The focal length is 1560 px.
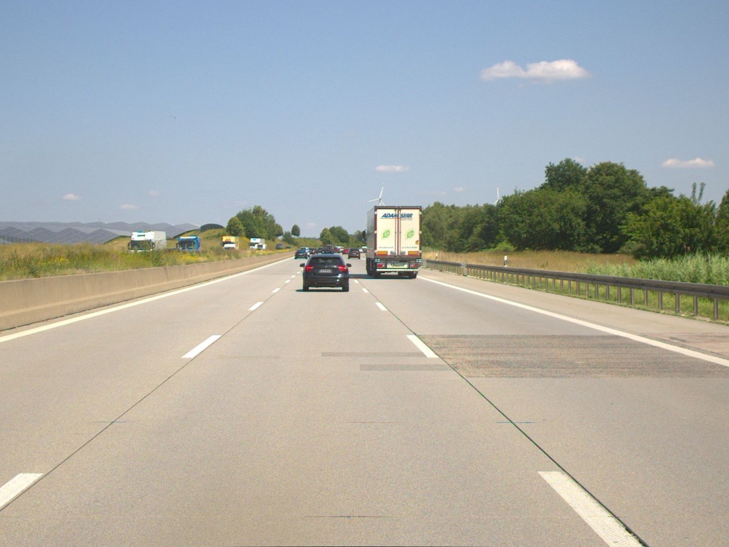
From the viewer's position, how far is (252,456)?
1162 centimetres

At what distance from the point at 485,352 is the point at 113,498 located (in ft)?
47.0

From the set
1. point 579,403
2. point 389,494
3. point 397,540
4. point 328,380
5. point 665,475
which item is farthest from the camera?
point 328,380

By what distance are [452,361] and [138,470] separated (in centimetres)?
1132

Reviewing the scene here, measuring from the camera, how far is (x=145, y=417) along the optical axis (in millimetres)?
14195

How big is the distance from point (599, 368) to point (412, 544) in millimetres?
12647

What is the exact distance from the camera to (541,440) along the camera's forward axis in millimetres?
12756

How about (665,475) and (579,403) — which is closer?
(665,475)

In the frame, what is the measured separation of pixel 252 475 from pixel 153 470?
726 millimetres

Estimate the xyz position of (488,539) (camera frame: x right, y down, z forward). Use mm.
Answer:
(653, 1396, 8245)

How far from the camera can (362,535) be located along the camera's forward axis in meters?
8.41

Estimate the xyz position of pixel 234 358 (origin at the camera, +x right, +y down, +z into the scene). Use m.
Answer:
(-1.81, 1.19, 21.76)

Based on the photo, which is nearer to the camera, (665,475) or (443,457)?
(665,475)

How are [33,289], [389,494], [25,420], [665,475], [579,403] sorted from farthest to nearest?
[33,289]
[579,403]
[25,420]
[665,475]
[389,494]

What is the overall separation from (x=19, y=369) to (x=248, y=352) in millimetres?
4459

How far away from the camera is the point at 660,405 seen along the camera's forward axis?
1567cm

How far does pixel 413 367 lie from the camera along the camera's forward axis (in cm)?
2021

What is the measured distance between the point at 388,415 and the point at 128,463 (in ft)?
12.9

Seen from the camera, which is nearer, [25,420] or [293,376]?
[25,420]

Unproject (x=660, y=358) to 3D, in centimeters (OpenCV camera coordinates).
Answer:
(429, 123, 2268)

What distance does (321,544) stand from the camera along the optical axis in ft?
26.7

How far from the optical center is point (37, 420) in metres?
13.9

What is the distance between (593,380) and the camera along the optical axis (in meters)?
18.6
